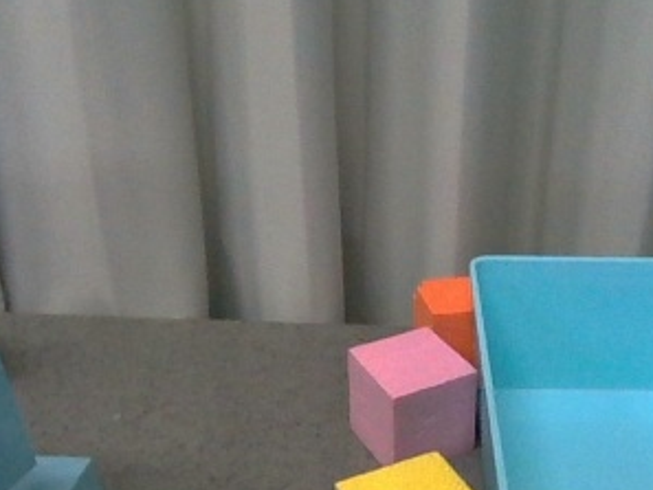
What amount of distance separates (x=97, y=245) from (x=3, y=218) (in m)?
0.088

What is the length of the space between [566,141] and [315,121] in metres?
0.199

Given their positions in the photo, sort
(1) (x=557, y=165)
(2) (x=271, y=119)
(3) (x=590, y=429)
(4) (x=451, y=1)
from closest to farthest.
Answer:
(3) (x=590, y=429)
(4) (x=451, y=1)
(2) (x=271, y=119)
(1) (x=557, y=165)

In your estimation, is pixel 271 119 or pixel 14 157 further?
pixel 14 157

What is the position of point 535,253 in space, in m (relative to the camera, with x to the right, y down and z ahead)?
(0.176, 0.008, 0.736)

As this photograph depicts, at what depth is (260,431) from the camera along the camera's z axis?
0.576 meters

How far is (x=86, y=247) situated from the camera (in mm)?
709

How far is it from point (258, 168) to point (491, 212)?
18.7 centimetres

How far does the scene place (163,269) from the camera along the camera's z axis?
71.0cm

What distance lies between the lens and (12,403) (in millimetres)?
417

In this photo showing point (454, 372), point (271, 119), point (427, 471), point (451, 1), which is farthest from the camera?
point (271, 119)

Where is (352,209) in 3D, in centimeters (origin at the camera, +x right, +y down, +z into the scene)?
(2.2, -2.7, 71.5)

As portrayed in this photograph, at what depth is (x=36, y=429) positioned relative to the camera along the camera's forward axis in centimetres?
58.4

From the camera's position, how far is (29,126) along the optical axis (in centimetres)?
68.3

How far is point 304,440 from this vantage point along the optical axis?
0.564m

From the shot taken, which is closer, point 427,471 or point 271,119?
point 427,471

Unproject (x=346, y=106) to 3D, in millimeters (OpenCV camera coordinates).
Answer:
(16, -103, 676)

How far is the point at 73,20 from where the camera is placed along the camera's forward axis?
61.5cm

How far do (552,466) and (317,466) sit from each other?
14.7cm

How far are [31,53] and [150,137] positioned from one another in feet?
0.325

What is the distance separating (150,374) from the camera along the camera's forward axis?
0.643 metres

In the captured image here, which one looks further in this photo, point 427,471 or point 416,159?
point 416,159

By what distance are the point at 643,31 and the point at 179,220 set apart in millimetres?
368
